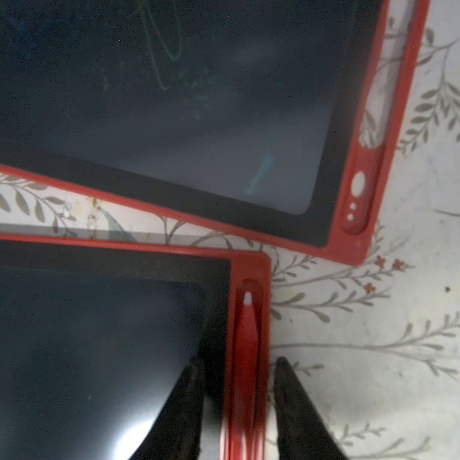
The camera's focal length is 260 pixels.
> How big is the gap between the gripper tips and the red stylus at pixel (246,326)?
1.7 centimetres
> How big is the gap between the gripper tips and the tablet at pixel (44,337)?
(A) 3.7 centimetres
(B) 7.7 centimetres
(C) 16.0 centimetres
B
